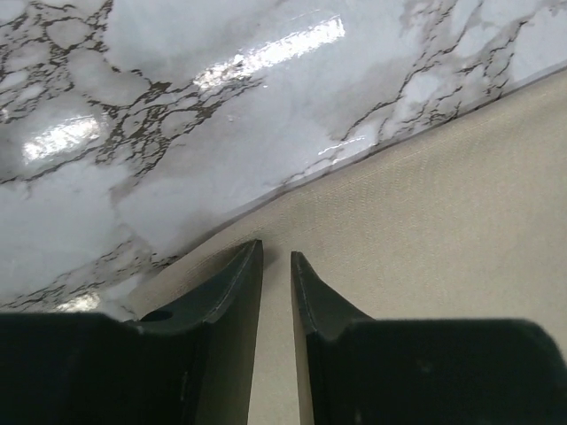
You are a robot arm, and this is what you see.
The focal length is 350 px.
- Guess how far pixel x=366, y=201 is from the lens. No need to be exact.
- 18 cm
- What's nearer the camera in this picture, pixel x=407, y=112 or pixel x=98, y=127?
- pixel x=98, y=127
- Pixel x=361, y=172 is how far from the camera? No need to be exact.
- 17 cm
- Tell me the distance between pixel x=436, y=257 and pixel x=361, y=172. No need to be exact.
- 8 cm
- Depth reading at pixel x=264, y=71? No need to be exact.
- 14 cm
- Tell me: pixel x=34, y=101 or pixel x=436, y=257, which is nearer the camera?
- pixel x=34, y=101
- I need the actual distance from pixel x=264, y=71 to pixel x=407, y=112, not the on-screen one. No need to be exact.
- 8 cm
